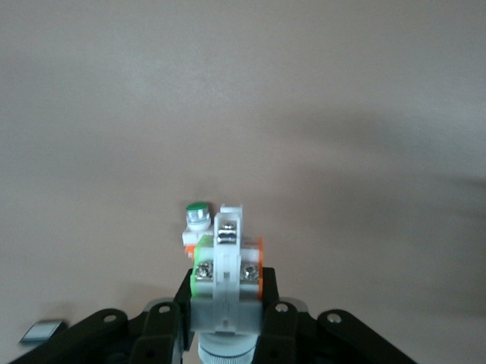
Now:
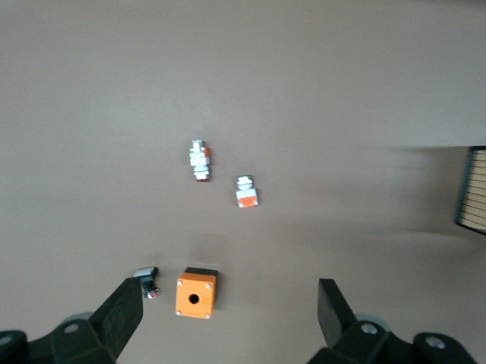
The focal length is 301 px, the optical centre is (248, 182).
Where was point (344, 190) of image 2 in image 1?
[367, 243]
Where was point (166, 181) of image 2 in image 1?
[72, 199]
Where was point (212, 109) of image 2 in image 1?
[146, 80]
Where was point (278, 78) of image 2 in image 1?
[272, 29]
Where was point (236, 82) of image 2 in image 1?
[191, 31]
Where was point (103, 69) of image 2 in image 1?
out of view
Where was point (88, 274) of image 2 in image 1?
out of view
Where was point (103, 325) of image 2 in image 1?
on the gripper
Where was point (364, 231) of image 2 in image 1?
[390, 306]
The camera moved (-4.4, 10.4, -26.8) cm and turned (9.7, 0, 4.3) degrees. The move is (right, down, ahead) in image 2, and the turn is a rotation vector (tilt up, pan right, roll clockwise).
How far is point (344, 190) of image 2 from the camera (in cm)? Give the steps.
Match in image 1: (367, 243)
Lens distortion: small
Corrected for the turn = (367, 243) rotated by (-9.7, 0, -4.3) degrees = (379, 289)
Disparity in y = 289 - 190 = 99 px
Pixels from centre = 289 - 182 = 107 px
Depth = (focal length · move down - pixels from centre · move ahead) / disparity = (301 · 10.4 - 107 · (-26.8)) / 99 = (3130.4 - (-2867.6)) / 99 = 5998 / 99 = 60.6 cm
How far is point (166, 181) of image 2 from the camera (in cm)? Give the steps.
Match in image 1: (72, 199)
Lens distortion: small
Corrected for the turn = (72, 199) rotated by (-9.7, 0, -4.3) degrees = (71, 265)
Disparity in x = 71 - 166 = -95 px
Pixels from centre = 71 - 248 = -177 px
Depth = (focal length · move right - pixels from centre · move ahead) / disparity = (301 · (-4.4) - (-177) · (-26.8)) / (-95) = (-1324.4 - 4743.6) / (-95) = -6068 / (-95) = 63.9 cm
